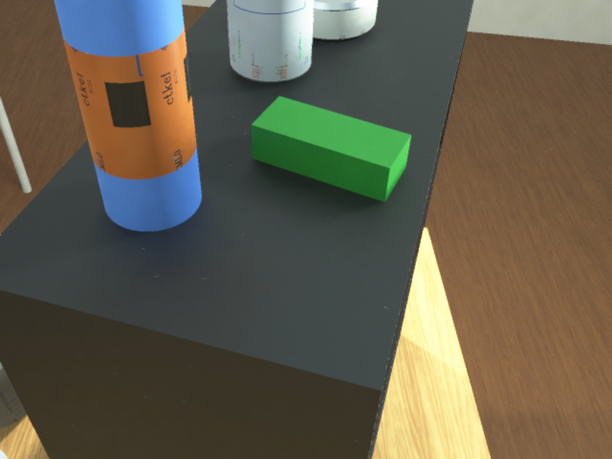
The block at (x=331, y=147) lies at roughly 41 centimeters from the camera.
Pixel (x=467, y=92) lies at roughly 278 centimeters from the camera.
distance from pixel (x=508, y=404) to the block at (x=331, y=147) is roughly 146 centimeters
